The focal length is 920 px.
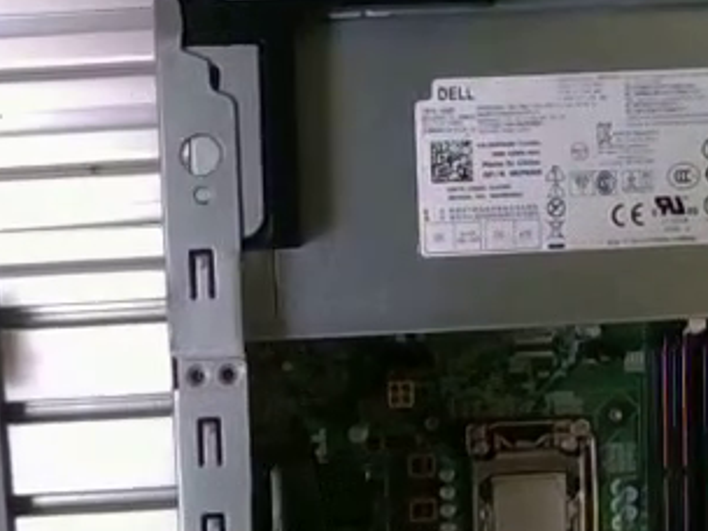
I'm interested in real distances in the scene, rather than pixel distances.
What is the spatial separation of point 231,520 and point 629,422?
22.6 centimetres

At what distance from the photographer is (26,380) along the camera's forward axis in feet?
1.198

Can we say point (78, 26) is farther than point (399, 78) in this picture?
Yes

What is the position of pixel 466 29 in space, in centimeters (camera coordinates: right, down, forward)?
(2.6, -5.6, 22.2)

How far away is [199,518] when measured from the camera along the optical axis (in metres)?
0.207

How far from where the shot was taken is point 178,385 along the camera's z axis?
0.671 feet

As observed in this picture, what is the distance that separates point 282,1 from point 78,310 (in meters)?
0.203

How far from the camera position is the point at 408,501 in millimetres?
375

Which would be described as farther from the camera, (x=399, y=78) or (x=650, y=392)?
(x=650, y=392)

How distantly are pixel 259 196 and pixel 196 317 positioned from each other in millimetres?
31

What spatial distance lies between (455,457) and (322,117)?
0.654 feet

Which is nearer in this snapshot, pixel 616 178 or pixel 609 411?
pixel 616 178

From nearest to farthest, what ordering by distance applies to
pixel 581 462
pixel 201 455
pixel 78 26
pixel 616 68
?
1. pixel 201 455
2. pixel 616 68
3. pixel 78 26
4. pixel 581 462

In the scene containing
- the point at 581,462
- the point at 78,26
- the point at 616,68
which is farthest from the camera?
the point at 581,462

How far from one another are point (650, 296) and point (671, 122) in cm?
4.3

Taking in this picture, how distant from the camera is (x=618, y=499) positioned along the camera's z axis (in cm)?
38.7

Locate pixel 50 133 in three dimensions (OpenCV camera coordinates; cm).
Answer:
(-12.3, -5.3, 35.9)

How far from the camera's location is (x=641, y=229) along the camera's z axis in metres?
0.232

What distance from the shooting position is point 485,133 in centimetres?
22.5

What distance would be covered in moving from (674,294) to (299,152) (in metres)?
0.098

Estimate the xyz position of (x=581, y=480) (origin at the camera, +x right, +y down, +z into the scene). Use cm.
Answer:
(8.9, 8.6, 38.1)

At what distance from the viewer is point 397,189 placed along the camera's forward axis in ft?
0.732

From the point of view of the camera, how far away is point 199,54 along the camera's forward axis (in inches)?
7.91
